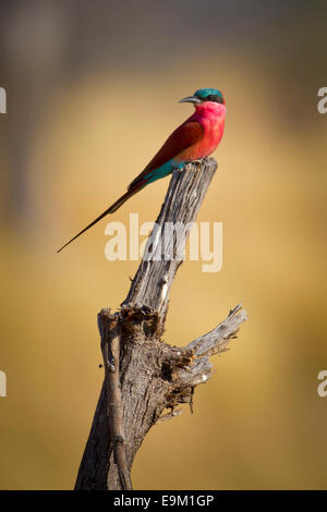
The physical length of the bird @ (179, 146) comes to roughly 0.351 m.
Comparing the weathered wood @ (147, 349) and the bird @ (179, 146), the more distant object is the bird.
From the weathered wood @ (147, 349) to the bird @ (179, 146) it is 0.380 m.
